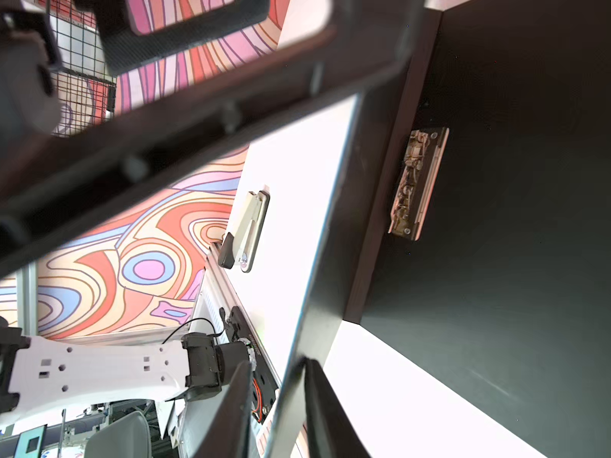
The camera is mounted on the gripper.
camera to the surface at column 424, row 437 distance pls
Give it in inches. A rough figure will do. 10 inches from the camera.
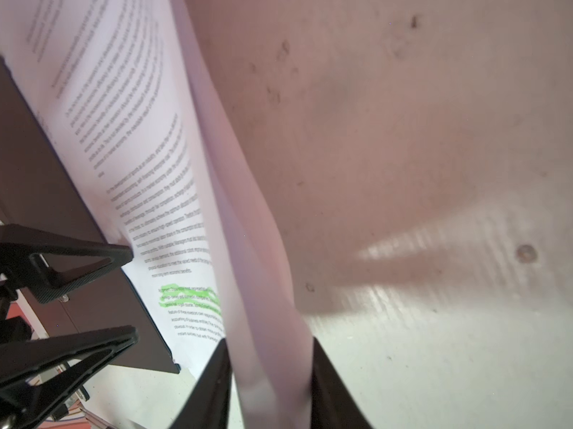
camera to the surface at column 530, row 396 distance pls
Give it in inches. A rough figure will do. 4 inches from the camera.
